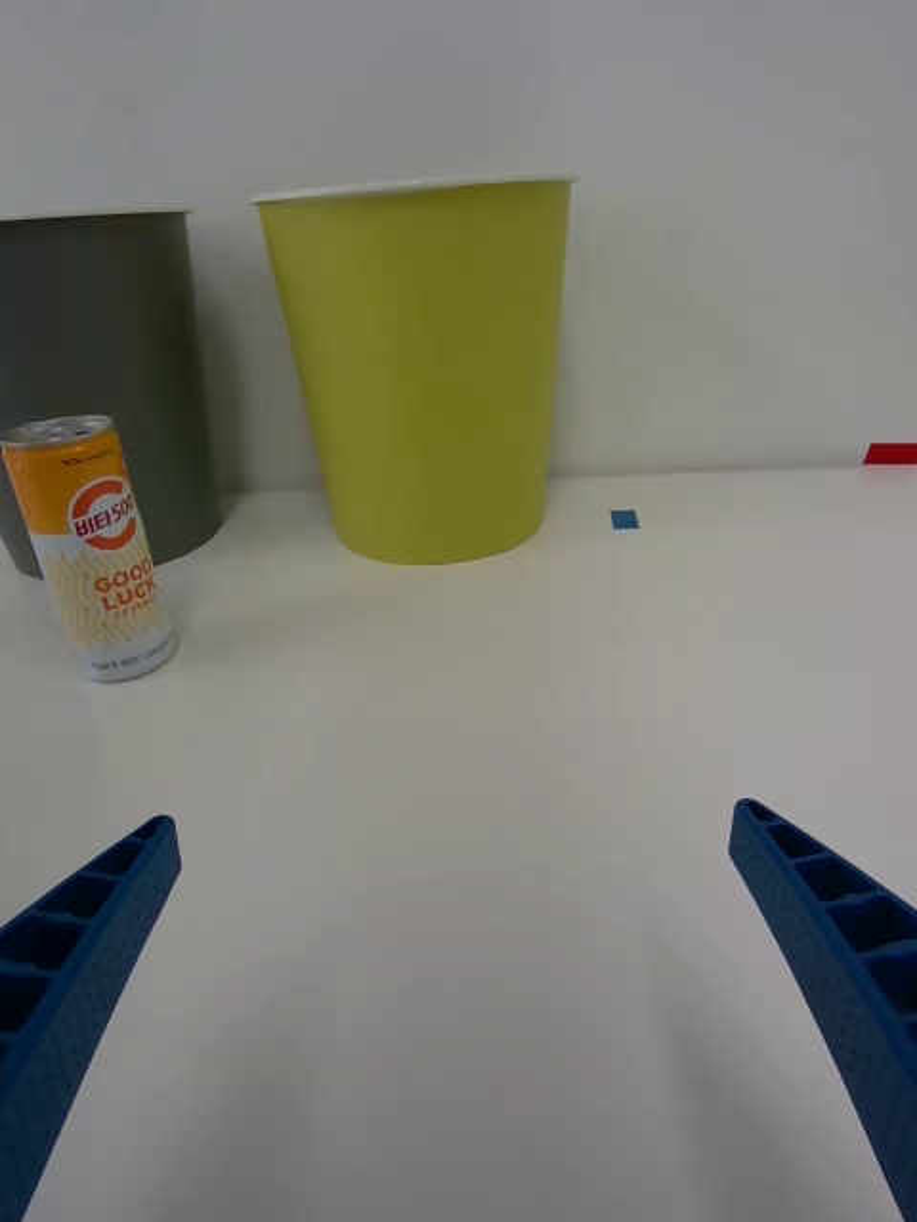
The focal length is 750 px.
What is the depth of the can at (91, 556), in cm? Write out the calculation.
Physical span ≈ 13.8 cm
Edge pixels: (53, 420), (126, 678)
Span in the image = √((126 - 53)² + (678 - 420)²) = 268 px
Depth = focal length · physical span / span in the image = 750 · 13.8 / 268 = 38.6 cm
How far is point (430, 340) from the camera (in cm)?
44.3
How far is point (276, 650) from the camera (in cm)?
43.2
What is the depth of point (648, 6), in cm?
50.5
